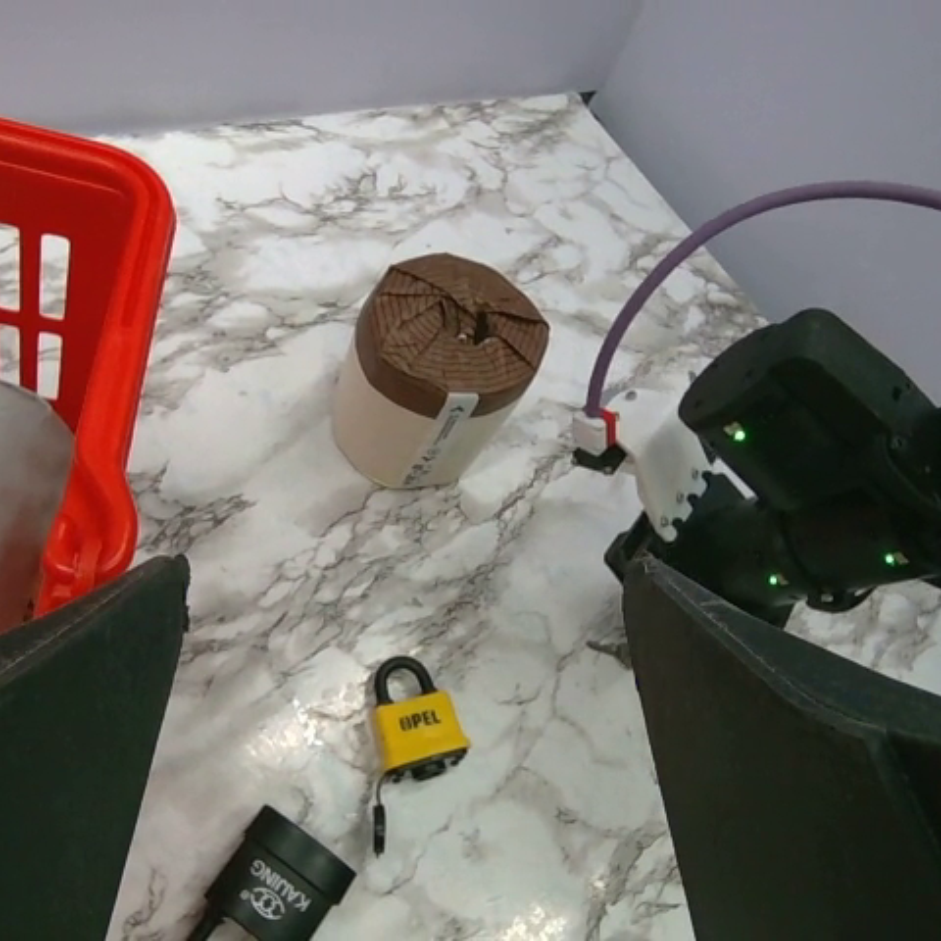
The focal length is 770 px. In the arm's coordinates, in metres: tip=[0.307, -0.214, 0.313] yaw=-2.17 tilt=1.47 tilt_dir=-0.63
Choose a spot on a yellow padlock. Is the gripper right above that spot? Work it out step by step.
Yellow padlock: at (418, 730)
Going straight down, the gripper lands at: (230, 828)
Offset right in the picture ≈ 0.088 m
Offset up in the picture ≈ 0.050 m
Picture right, in the arm's axes = (cos(yaw), sin(yaw)) = (cos(-2.17), sin(-2.17)) = (-0.564, -0.826)
Picture up, in the arm's axes = (-sin(yaw), cos(yaw)) = (0.826, -0.564)
Move = offset right * picture right + offset up * picture up = 0.088 * (-0.564, -0.826) + 0.050 * (0.826, -0.564) = (-0.008, -0.101) m
Goal = tip + move = (0.307, -0.214) + (-0.008, -0.101) = (0.299, -0.315) m
Distance to move = sqrt((-0.008)^2 + (-0.101)^2) = 0.101 m
Lined up (within 0.02 m)? 0.101 >= 0.02, so no
